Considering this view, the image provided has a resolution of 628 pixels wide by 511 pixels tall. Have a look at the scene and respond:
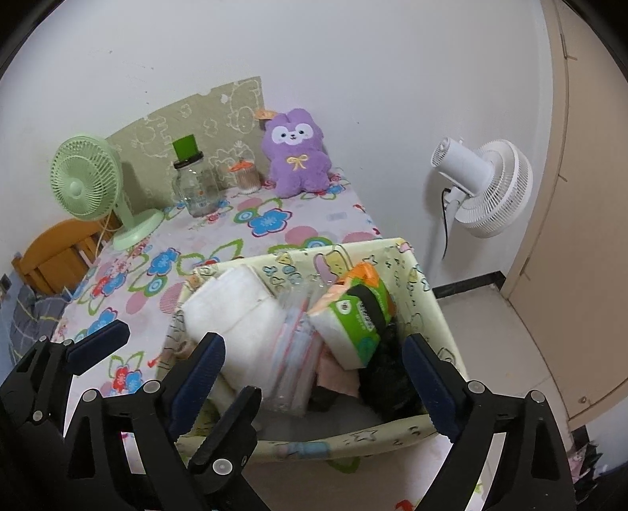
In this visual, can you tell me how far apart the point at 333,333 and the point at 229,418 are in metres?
0.093

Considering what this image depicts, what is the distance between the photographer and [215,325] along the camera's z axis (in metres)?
0.163

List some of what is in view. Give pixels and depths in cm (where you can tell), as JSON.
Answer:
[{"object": "yellow fabric bin", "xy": [429, 299], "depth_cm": 15.0}, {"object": "pink cloth", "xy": [335, 374], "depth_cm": 15.9}, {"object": "purple plush", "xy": [299, 152], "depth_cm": 48.5}, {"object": "green fan", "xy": [85, 179]}, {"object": "glass jar", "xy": [193, 188]}, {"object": "tissue pack", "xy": [354, 315], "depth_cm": 15.6}]

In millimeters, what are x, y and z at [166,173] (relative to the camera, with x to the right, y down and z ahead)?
(-414, -238, 572)

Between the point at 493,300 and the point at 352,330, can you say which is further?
the point at 493,300

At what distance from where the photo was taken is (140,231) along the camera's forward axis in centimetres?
50.0

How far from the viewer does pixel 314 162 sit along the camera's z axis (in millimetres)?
492

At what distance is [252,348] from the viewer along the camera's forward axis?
0.164m

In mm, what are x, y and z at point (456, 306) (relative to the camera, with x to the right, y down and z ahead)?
(719, 248, 1060)

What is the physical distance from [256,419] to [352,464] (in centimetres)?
9.4

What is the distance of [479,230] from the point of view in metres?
0.517

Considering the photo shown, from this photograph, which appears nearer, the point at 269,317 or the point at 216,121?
the point at 269,317

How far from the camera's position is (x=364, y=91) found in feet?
1.692

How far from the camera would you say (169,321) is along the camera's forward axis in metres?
0.291

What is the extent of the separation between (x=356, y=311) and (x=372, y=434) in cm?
8.1

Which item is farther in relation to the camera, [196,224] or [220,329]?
[196,224]

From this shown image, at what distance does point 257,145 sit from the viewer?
580 mm

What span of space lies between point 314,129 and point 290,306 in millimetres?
455
